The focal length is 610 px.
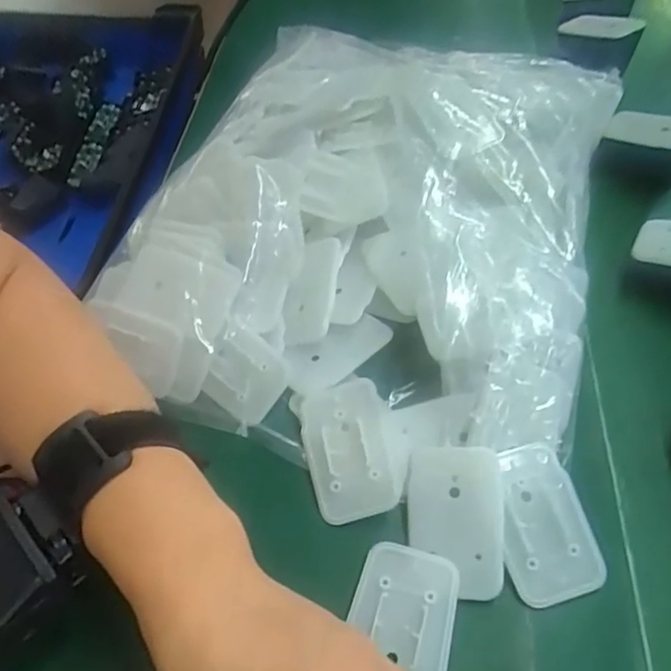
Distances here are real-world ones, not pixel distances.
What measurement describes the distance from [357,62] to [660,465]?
1.015ft

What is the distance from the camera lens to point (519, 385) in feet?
1.00

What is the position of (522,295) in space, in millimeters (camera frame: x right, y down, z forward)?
(98, -21, 322)

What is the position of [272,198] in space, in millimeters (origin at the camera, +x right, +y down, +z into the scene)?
(-36, -79, 350)

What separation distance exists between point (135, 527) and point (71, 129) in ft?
2.11

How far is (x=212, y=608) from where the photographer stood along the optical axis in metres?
0.22

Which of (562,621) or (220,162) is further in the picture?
(220,162)

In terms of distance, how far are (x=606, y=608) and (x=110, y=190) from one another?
0.62 m

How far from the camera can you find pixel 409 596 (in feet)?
0.89

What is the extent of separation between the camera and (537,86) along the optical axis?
0.39 meters

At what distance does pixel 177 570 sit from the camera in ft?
0.73

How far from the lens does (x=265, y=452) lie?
324mm

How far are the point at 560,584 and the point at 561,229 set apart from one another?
0.20m

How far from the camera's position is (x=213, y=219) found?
363 mm

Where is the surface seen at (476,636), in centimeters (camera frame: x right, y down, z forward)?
(6.2, 13.1, 26.7)

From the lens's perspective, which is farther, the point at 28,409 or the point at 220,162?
the point at 220,162

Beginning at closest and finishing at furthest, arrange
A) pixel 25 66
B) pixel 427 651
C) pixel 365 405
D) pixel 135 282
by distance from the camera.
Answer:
pixel 427 651
pixel 365 405
pixel 135 282
pixel 25 66

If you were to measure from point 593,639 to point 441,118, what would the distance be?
29.6cm

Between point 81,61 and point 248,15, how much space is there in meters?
0.31

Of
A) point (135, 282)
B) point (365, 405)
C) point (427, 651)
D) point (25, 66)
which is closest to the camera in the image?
point (427, 651)

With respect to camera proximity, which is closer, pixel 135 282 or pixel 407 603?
pixel 407 603

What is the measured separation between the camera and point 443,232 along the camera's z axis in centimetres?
33.6

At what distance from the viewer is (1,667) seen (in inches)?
10.11
